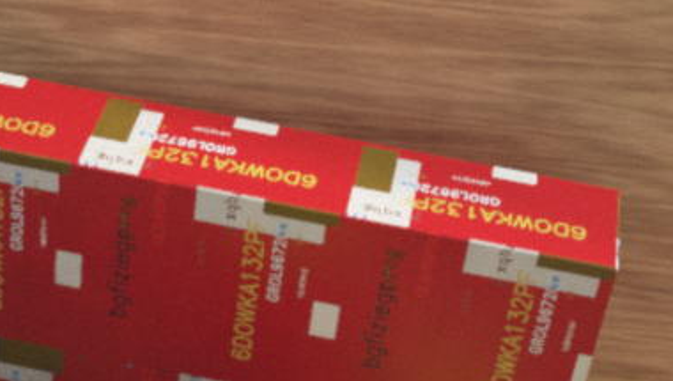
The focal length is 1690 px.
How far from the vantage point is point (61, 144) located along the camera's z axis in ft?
2.37

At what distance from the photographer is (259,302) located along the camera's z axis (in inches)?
29.17

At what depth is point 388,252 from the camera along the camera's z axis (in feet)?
2.34

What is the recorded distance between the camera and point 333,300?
2.408 feet

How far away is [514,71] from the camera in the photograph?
2.578 ft

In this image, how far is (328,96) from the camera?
2.609 feet

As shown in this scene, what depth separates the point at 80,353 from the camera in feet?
2.54

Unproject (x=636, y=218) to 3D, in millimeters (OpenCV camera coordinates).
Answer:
(147, 14, 835)

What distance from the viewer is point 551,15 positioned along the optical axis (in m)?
0.77

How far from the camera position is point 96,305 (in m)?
0.76
